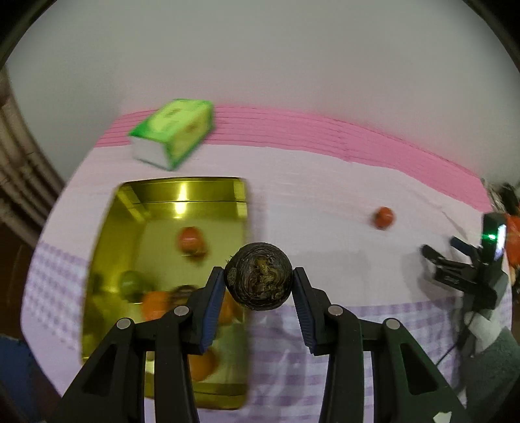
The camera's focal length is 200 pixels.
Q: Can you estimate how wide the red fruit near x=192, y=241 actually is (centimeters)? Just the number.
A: 3.0
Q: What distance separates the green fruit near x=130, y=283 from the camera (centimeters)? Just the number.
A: 16.7
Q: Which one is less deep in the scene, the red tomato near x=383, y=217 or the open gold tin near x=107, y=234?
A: open gold tin
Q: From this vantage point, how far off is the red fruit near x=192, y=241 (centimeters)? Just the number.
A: 20.3
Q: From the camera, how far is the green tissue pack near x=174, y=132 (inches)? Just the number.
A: 10.1
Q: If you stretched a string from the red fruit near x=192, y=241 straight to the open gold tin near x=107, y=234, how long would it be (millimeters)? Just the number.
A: 114
